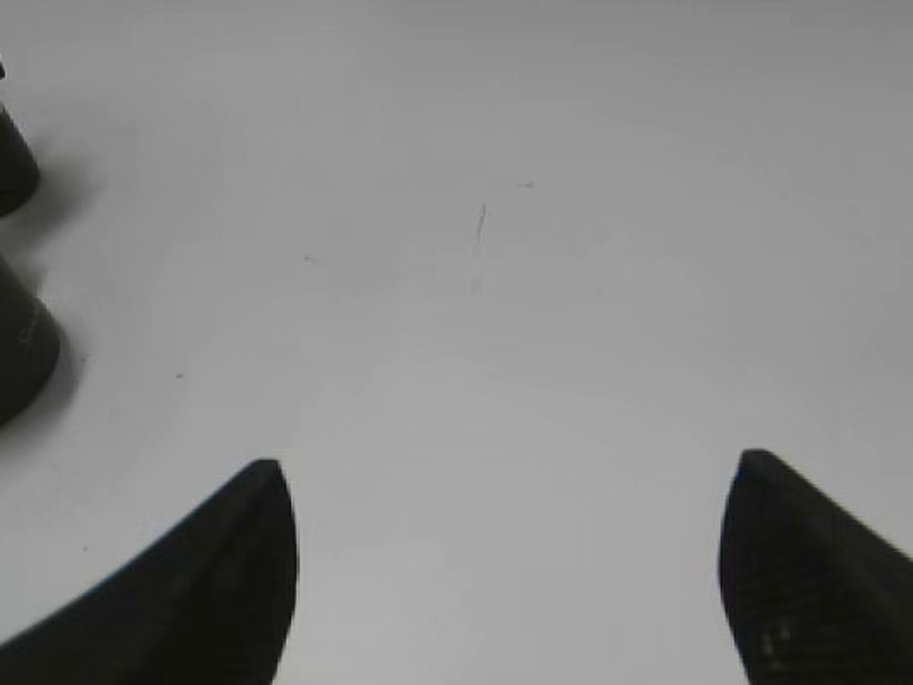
Is the mug near column 0, row 339 right of the gripper or left of it?
Answer: Left
What's the distance from my viewpoint to the mug near column 0, row 339 (cm)? No need to be exact.
Answer: 36 cm
